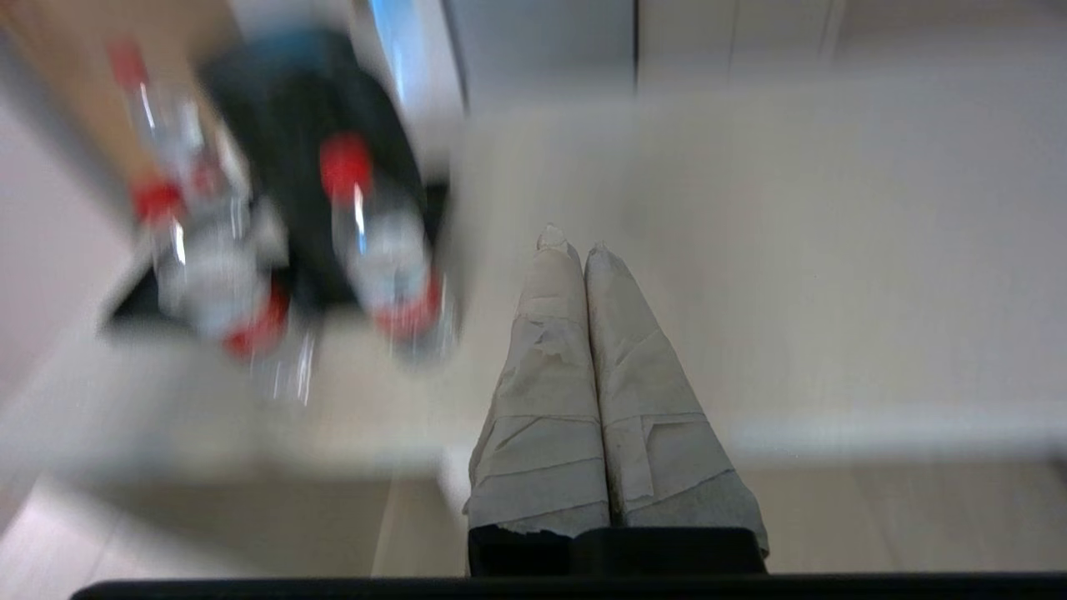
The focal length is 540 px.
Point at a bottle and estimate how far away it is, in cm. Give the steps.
Location: (398, 282)
Edge pixels: (341, 264), (424, 233)
Size in pixels = √((424 − 341)² + (264 − 233)²) = 89 px
Real size ≈ 6.5 cm
Depth = focal length × real size / size in pixels = 540 × 6.5 / 89 = 39.4 cm
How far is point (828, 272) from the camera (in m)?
0.508
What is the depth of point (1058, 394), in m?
0.401
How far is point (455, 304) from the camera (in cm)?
54.2
